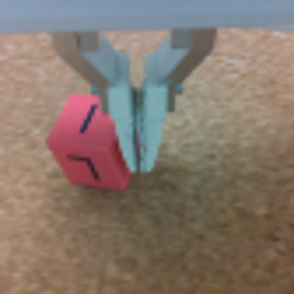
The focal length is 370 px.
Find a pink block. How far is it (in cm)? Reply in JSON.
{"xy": [82, 141], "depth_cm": 16.6}
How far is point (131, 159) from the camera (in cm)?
17.2
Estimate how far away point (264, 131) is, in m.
0.210
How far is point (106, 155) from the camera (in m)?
0.166
